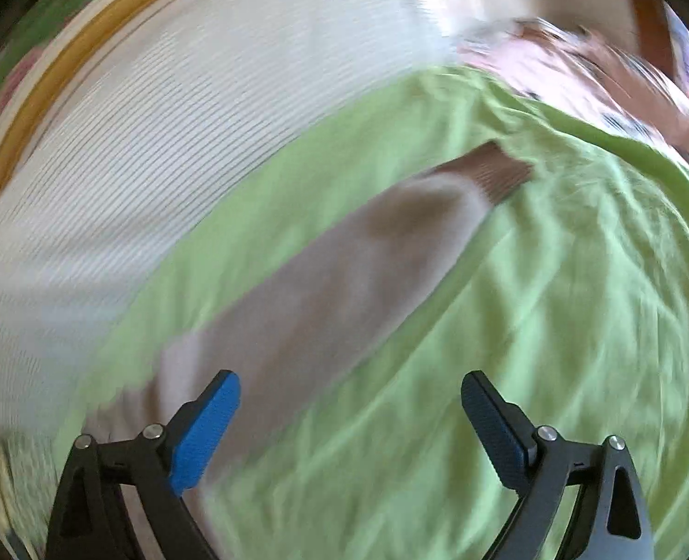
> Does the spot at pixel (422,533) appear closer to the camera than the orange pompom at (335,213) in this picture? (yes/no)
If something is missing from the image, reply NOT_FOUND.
NOT_FOUND
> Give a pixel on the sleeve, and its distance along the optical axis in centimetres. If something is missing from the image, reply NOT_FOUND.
(353,261), 22.7 centimeters
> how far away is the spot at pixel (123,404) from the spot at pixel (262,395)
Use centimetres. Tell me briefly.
Roughly 26.3 centimeters.
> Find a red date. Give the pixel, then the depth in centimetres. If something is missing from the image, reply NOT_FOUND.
NOT_FOUND
